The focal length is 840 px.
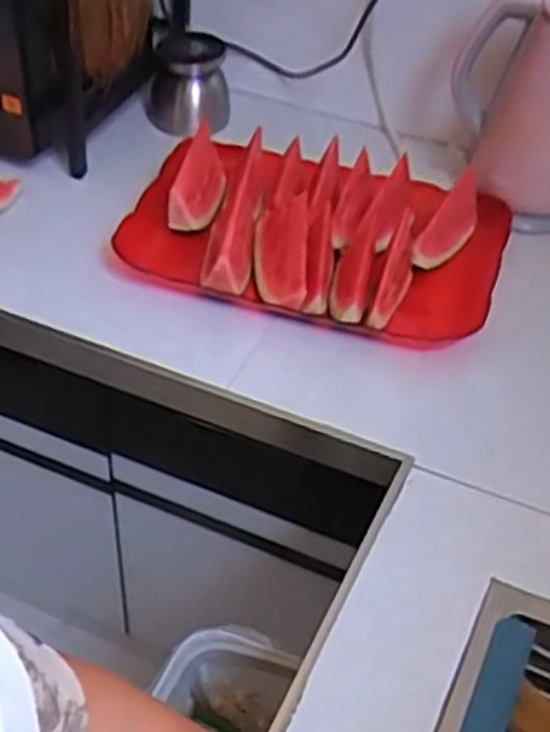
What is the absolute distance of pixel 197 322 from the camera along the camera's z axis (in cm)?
102.4

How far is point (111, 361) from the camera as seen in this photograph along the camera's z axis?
953mm

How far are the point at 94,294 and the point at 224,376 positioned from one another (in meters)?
0.201

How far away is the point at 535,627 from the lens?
744 millimetres

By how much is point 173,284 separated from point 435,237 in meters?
0.320

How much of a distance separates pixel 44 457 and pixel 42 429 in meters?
0.062

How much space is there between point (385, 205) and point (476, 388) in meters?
0.261

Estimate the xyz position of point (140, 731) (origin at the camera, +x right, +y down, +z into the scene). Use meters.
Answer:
(-0.061, 0.165, 0.350)

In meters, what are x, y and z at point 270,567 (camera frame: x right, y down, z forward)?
(-0.007, 0.275, 1.113)

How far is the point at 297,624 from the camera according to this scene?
1112mm

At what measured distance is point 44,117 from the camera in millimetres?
1213

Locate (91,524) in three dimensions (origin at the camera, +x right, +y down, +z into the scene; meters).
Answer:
(-0.271, 0.233, 1.195)

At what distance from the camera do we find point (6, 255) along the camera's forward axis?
109.6 centimetres

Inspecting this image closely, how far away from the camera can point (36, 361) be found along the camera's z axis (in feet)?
3.321

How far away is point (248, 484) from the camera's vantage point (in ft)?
3.366

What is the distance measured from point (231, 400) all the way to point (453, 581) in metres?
0.308

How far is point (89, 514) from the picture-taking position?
3.916 feet
